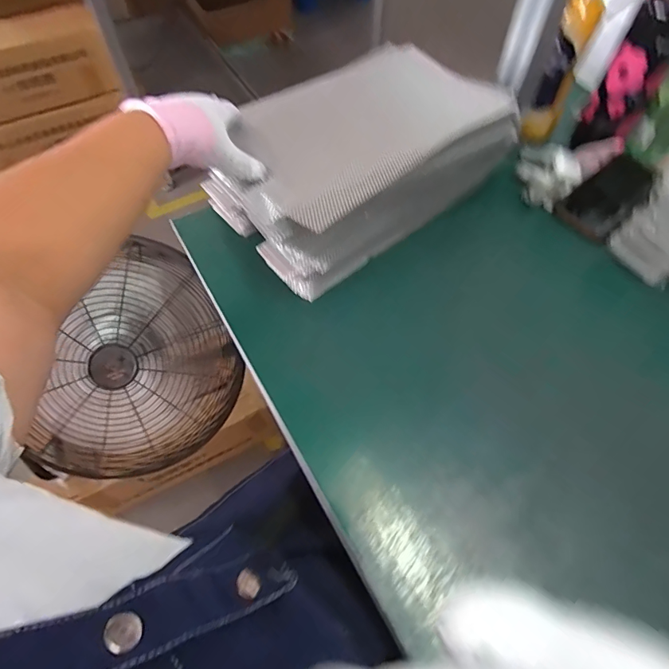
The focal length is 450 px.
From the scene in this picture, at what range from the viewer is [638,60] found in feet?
1.866

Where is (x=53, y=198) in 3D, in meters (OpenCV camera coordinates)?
(-0.196, -0.095, 0.316)

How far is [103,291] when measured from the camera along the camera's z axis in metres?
0.775

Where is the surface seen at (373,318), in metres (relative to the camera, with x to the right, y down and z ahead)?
(0.051, -0.020, 0.597)

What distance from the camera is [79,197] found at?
0.328 m

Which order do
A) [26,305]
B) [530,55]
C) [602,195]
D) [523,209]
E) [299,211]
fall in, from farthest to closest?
[602,195], [523,209], [530,55], [299,211], [26,305]

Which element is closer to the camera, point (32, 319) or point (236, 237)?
point (32, 319)

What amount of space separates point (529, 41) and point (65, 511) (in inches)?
25.51

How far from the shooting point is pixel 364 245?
0.552m

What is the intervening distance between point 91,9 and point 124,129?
128.0cm

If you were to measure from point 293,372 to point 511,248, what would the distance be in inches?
12.98

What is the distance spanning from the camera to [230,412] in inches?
35.91

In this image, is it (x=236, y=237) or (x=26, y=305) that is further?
(x=236, y=237)

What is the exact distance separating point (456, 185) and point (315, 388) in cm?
32.2

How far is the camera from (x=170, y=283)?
0.820 metres

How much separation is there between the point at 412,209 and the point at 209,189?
265 mm

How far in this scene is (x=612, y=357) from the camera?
53.0 cm

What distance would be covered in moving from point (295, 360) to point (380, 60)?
0.419 meters

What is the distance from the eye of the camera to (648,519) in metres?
0.430

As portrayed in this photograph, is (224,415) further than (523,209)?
Yes

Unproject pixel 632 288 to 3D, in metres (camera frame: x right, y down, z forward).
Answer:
(0.367, -0.056, 0.557)

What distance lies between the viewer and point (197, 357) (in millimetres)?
850

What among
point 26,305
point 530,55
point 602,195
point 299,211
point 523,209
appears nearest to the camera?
point 26,305
